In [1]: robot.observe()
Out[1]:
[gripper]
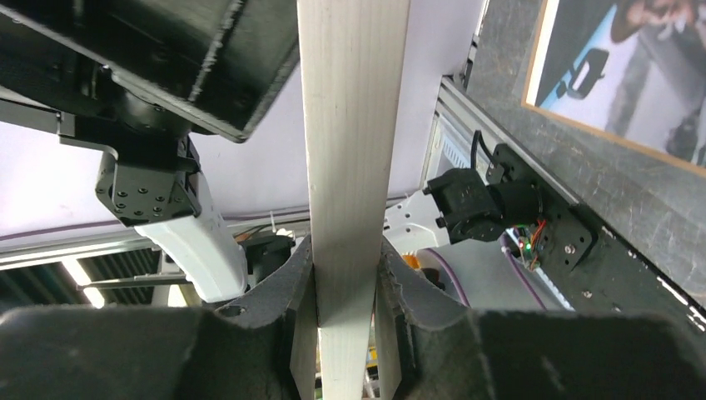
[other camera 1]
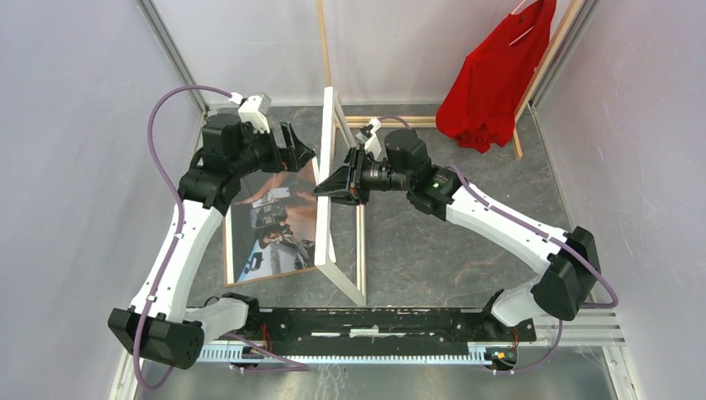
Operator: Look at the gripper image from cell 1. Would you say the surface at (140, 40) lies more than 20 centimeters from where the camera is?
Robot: no
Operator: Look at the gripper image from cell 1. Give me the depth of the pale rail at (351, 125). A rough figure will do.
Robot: 8 centimeters
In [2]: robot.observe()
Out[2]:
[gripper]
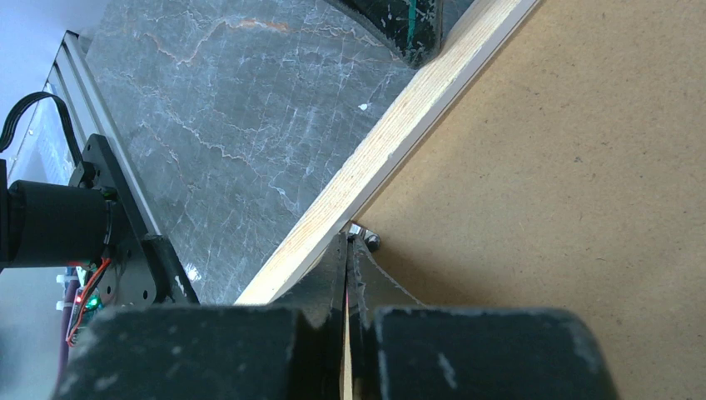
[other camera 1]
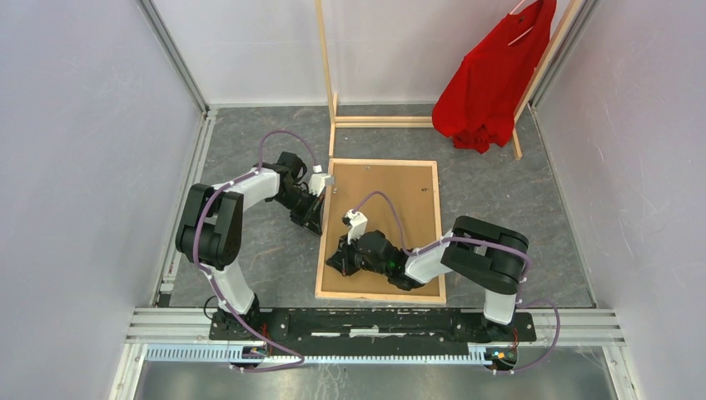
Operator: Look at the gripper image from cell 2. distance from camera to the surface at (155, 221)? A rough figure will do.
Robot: 27 centimeters
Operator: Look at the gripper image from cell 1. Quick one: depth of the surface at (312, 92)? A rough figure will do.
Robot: 7 centimeters
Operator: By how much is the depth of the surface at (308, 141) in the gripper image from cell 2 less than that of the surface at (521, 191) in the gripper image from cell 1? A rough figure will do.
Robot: 27 centimeters
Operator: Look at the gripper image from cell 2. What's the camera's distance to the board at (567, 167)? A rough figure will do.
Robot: 11 centimeters
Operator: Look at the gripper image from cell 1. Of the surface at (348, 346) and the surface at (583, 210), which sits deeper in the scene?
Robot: the surface at (583, 210)
